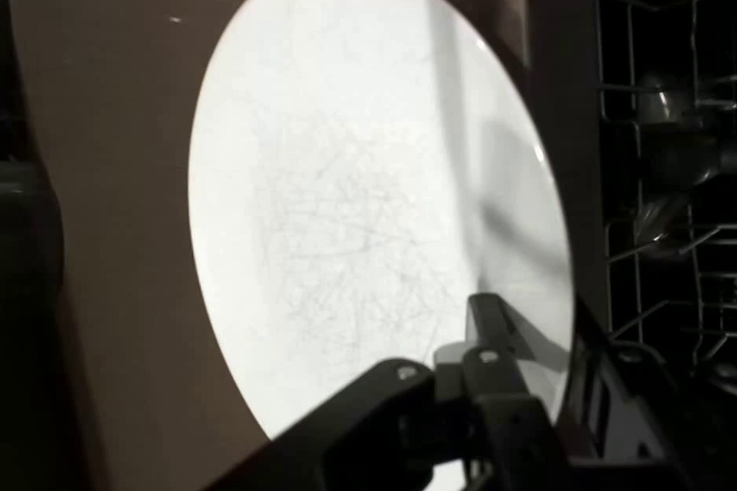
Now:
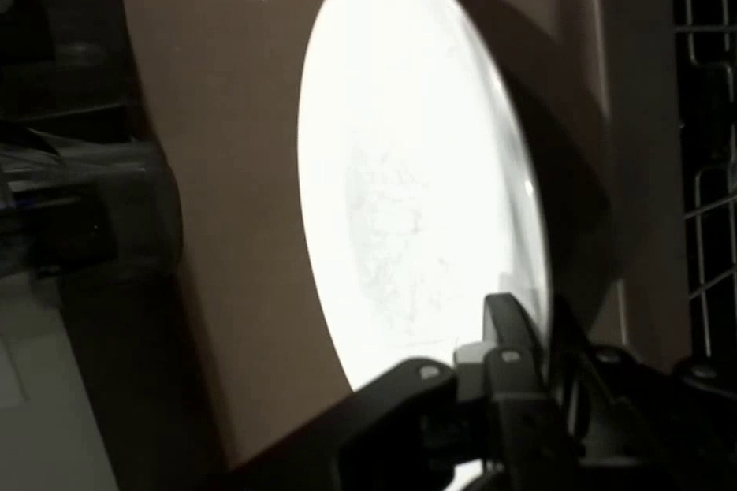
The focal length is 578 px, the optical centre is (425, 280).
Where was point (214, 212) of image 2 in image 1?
[102, 242]
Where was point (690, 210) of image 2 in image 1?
[605, 258]
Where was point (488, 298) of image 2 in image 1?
moved
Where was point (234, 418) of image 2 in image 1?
[113, 472]
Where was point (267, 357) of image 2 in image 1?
[155, 404]
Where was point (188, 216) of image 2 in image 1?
[72, 245]
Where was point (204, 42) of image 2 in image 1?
[100, 57]
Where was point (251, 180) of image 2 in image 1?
[146, 209]
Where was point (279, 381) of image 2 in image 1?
[168, 431]
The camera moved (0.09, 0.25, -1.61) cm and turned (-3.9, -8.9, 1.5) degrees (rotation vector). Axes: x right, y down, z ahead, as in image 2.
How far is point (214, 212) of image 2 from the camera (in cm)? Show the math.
Same point in image 1: (102, 242)
Lens distortion: small
With the camera's turn undone = (102, 242) rotated by (3.9, 8.9, -1.5) degrees = (208, 213)
Shift in x = 208 - 214 = -6 px, too small to triangulate
Depth by eye ≈ 47.1 cm
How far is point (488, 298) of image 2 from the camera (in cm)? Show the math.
Same point in image 1: it moved, so can't triangulate
Depth by eye ≈ 16.6 cm
